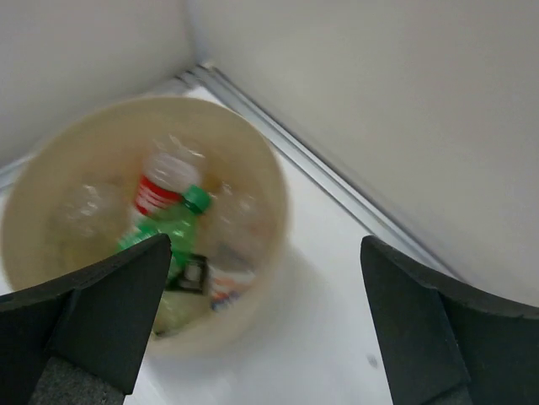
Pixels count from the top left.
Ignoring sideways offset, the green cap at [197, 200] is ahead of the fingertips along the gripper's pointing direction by 6.0in.
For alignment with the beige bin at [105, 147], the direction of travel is left.
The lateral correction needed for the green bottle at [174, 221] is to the left.
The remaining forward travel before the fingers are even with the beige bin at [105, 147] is 7.1in.
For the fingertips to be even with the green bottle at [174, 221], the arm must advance 5.1in.
